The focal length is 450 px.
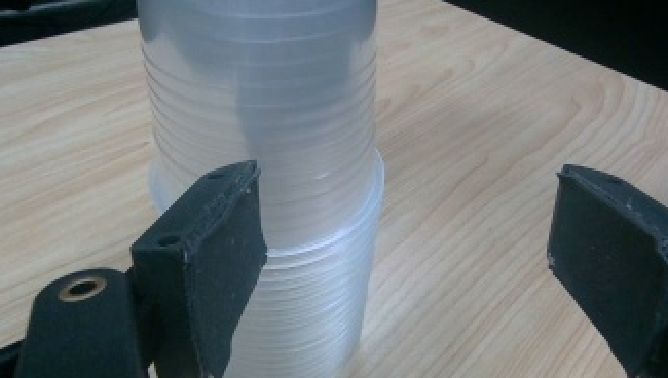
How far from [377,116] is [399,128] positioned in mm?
22

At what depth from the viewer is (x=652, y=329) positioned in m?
0.067

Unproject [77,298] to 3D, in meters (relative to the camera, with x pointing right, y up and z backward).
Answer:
(-0.035, -0.015, -0.064)

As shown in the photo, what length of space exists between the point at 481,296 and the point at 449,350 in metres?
0.035

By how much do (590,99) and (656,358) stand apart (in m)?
0.362

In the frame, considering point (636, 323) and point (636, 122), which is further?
point (636, 122)

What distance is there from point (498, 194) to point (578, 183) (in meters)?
0.195

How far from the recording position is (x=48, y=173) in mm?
271

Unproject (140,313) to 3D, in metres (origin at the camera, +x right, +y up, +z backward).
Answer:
(-0.027, -0.018, -0.066)

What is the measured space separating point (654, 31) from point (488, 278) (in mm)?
724

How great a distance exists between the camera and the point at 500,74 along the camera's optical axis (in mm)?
392

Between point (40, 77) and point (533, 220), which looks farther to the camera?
point (40, 77)

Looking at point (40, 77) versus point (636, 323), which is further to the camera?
point (40, 77)

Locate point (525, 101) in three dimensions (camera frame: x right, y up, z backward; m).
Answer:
(0.159, 0.073, -0.359)

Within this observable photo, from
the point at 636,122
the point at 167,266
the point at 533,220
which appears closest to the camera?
the point at 167,266

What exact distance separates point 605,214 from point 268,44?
0.073 meters

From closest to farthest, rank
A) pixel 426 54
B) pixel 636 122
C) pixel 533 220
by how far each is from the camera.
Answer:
pixel 533 220 → pixel 636 122 → pixel 426 54

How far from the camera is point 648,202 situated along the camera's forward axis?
7.7 cm

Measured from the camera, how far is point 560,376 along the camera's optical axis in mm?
187

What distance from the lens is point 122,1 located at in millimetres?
1934

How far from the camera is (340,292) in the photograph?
0.472 ft

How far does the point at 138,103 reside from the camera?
330 mm

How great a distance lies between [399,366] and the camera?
19.0cm
